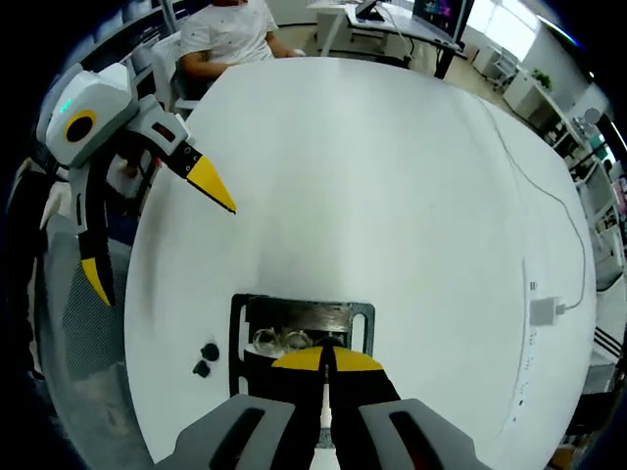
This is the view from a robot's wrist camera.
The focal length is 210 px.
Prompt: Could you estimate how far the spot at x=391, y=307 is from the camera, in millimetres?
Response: The camera is 188 mm from the spot at x=391, y=307.

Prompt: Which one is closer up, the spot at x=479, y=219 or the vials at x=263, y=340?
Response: The closer one is the vials at x=263, y=340.

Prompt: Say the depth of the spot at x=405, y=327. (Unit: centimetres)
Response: It's 18.3 cm away.

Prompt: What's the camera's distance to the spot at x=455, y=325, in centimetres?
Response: Its depth is about 18.3 cm.

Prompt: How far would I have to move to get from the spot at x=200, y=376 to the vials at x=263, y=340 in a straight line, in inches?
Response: Close to 4.5 in.

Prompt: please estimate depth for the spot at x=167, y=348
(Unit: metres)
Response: I'd say 0.167 m.

